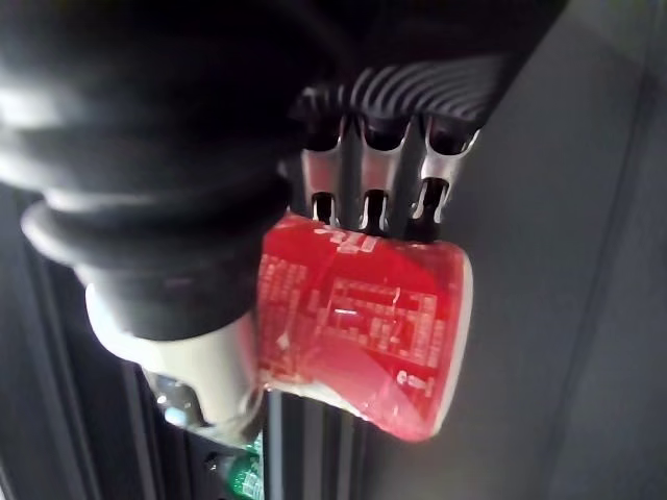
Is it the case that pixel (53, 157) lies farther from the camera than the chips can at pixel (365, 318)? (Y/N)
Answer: N
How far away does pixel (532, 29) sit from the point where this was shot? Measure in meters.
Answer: 0.056
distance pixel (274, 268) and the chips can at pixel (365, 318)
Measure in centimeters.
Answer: 3.2
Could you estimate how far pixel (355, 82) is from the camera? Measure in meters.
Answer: 0.066
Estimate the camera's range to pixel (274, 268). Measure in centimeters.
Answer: 10.0
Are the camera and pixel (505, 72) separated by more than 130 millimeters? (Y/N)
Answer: N
